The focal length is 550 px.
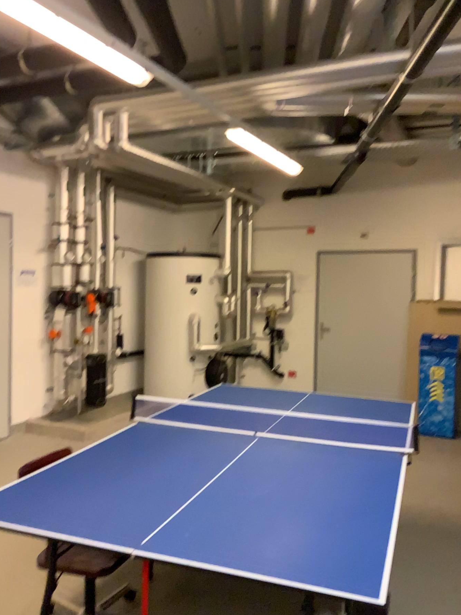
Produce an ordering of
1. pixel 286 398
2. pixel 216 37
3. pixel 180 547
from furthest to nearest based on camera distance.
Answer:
pixel 216 37
pixel 286 398
pixel 180 547

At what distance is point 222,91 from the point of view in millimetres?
3898

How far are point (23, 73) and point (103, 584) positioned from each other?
3335 mm

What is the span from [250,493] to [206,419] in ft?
2.99

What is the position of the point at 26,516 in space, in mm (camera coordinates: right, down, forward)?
(-717, 735, 1955)

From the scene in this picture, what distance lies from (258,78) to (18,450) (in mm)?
3703

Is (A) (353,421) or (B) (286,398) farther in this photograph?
(B) (286,398)

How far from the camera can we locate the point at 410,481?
453cm

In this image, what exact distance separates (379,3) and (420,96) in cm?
95

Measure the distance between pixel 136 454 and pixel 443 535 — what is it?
2.15 meters

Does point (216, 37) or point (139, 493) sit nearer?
point (139, 493)

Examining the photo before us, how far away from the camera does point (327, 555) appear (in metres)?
1.72

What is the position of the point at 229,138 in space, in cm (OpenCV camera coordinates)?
(-1, -136, 442)

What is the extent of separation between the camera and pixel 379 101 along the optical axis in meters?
4.11

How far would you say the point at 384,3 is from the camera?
11.1ft

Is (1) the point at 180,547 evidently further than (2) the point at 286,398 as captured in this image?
No

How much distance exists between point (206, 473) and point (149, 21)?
2437 millimetres

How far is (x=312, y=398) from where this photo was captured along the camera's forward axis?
3.06 metres

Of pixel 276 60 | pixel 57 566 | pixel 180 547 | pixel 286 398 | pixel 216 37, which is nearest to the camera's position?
pixel 180 547

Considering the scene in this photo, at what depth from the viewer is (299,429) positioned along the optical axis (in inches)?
116

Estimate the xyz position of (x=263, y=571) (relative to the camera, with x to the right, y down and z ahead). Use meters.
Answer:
(0.09, 0.76, 1.60)

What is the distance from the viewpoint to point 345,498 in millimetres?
2150

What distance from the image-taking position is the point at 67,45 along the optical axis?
8.51 feet
